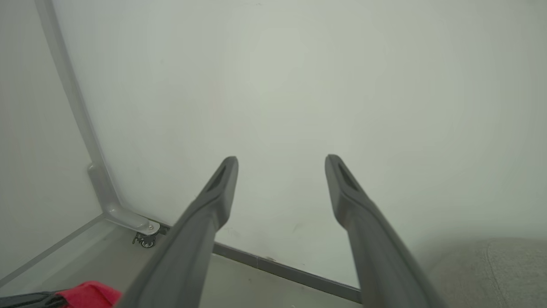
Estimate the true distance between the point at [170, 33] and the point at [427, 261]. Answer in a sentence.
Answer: From the point at [170, 33] to the point at [427, 261] it is 63.0 centimeters.
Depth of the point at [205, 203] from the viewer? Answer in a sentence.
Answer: The distance between the lens and the point at [205, 203] is 8.0 centimeters.
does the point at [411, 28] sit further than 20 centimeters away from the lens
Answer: yes
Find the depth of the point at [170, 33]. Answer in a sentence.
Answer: From where the picture was taken, the point at [170, 33] is about 39.2 centimeters away.
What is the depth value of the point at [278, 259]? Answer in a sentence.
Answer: Relative to the camera, the point at [278, 259] sits at a depth of 56.3 centimeters.
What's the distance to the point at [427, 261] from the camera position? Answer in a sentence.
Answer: The distance between the lens and the point at [427, 261] is 40.3 centimeters.
